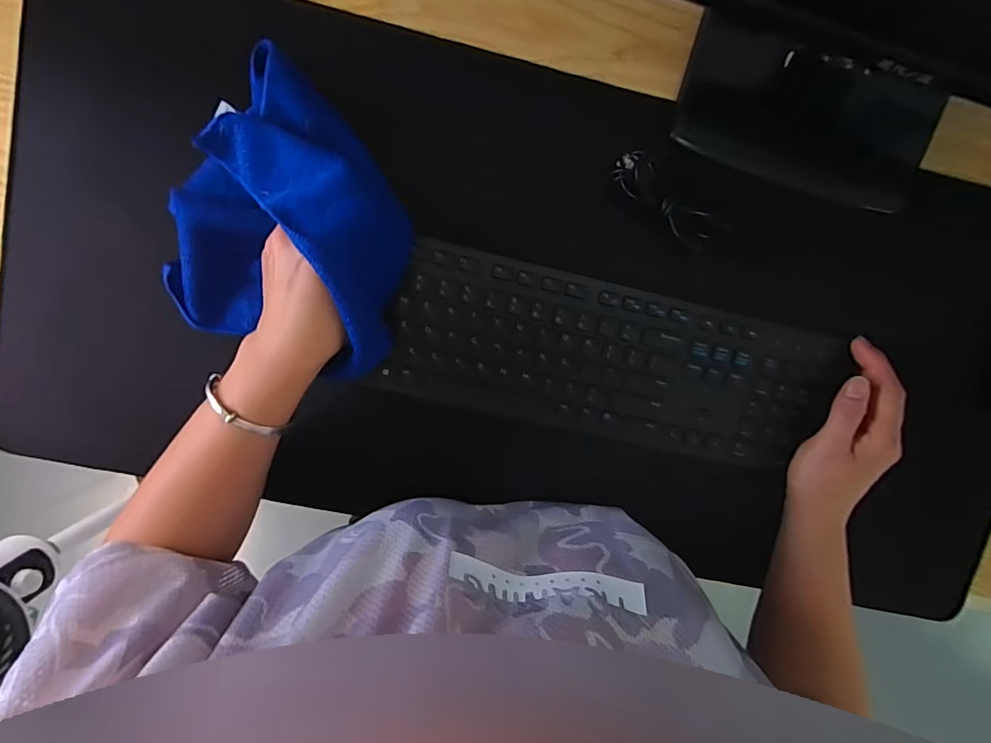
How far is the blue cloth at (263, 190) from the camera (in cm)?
31.9
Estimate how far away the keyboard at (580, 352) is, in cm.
37.2
